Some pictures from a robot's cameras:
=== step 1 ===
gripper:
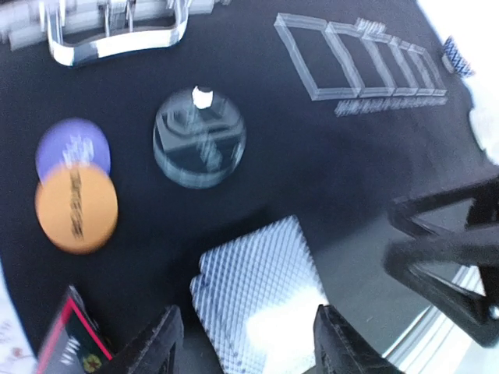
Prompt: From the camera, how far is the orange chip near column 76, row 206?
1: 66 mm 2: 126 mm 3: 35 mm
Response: 2

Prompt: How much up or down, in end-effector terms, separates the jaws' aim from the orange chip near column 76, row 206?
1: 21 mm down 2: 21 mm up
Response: 2

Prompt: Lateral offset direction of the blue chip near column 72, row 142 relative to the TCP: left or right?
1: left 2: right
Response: 1

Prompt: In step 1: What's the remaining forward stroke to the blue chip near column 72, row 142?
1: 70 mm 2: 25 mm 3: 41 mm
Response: 1

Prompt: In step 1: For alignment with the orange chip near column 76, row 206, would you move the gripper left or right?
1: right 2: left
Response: 2

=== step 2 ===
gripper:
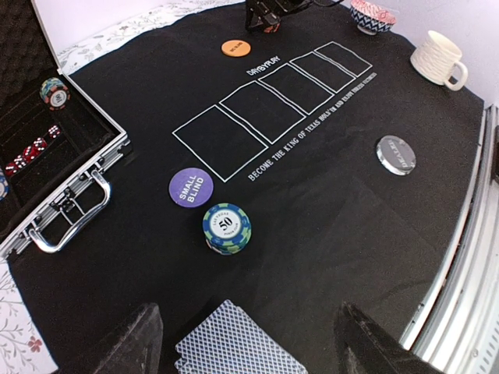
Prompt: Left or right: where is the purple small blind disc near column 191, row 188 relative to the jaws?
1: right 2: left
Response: 2

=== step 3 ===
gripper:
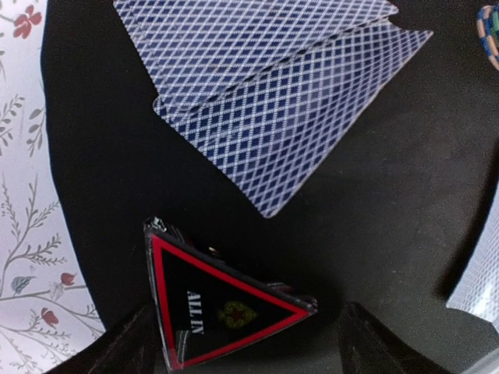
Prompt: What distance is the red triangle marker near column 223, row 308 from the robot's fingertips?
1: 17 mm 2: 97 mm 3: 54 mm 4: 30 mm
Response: 1

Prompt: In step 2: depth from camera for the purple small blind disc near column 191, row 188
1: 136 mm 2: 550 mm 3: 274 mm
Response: 3

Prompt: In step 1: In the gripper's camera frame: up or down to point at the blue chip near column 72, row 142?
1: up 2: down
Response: 1

